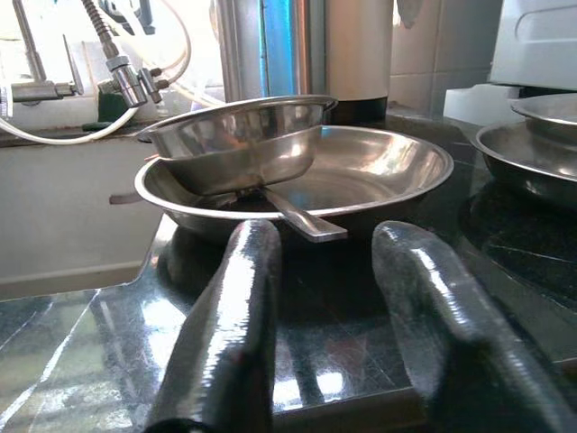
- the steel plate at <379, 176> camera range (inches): 10.3
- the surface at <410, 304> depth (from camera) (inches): 2.9
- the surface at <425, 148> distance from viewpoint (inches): 9.1
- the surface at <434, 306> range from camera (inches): 2.5
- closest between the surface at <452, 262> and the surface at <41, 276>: surface at <452, 262>
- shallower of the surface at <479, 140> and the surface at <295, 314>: surface at <295, 314>
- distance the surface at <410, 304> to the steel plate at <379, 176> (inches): 7.8
